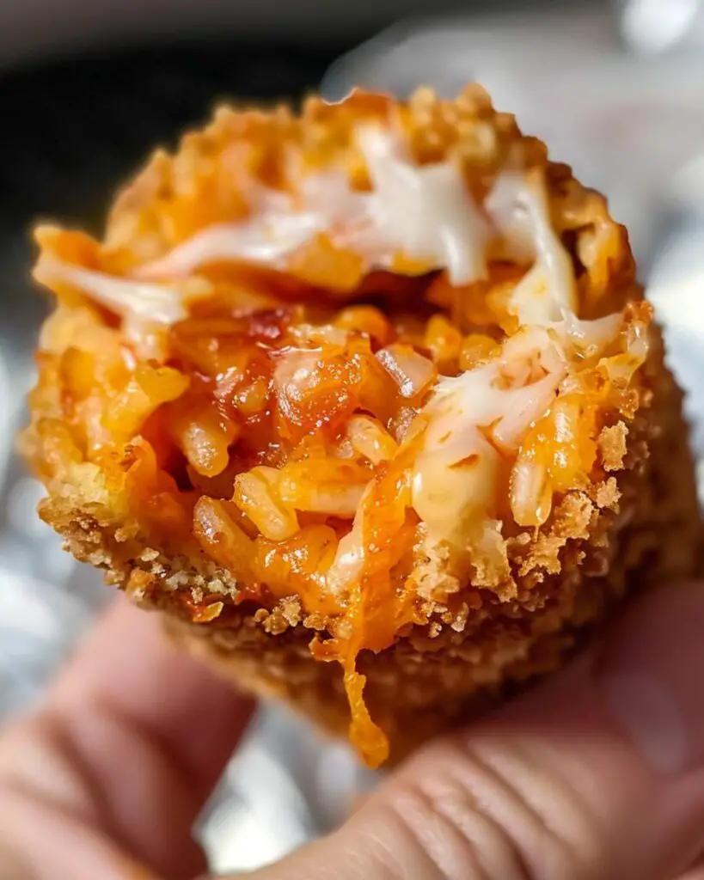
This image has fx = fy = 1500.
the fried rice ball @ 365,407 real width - 5.8 cm
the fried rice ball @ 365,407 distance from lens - 12.0 cm
